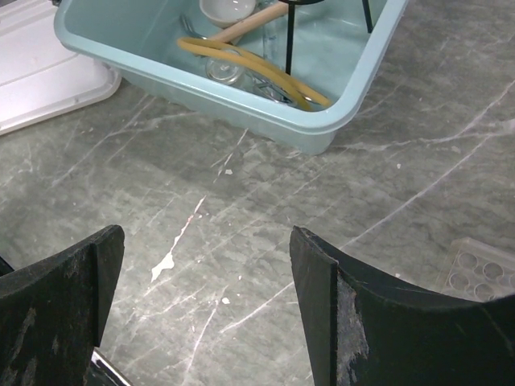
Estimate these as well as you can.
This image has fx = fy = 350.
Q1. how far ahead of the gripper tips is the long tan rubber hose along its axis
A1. That'd be 23.3 centimetres.

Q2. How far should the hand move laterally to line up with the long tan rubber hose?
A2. I'd say 0.9 centimetres to the left.

